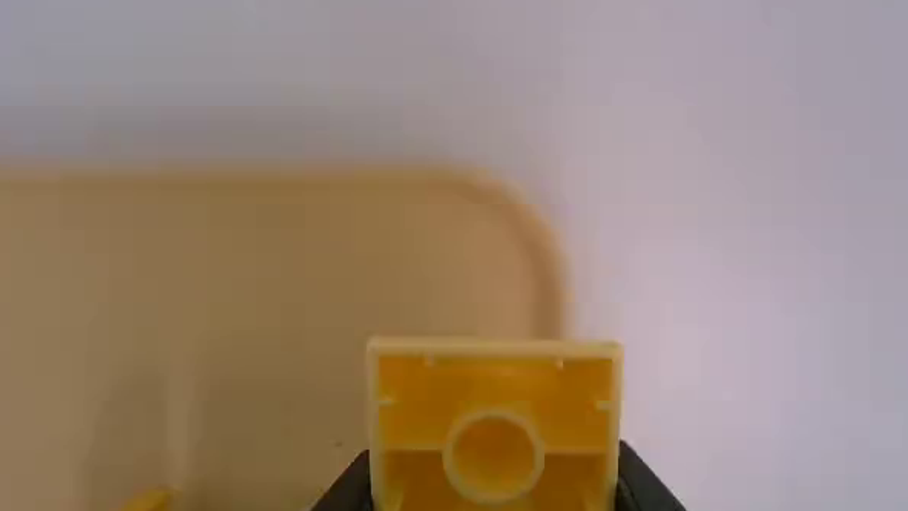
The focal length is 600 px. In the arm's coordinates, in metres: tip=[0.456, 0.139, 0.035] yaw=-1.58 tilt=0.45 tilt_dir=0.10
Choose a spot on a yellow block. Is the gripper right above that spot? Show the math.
Yellow block: at (493, 467)
Spot straight below the gripper: (493, 476)
Offset right in the picture ≈ 0.000 m
Offset up in the picture ≈ 0.006 m
Picture right, in the arm's axes = (cos(yaw), sin(yaw)) = (cos(-1.58), sin(-1.58)) = (-0.009, -1.000)
Picture up, in the arm's axes = (-sin(yaw), cos(yaw)) = (1.000, -0.009)
Move = offset right × picture right + offset up × picture up = 0.000 × (-0.009, -1.000) + 0.006 × (1.000, -0.009) = (0.006, 0.000) m
Goal = tip + move = (0.456, 0.139) + (0.006, 0.000) = (0.462, 0.139) m
Distance to move = √(0.006² + 0.000²) = 0.006 m
Lined up (within 0.02 m)? 0.006 < 0.02, so yes
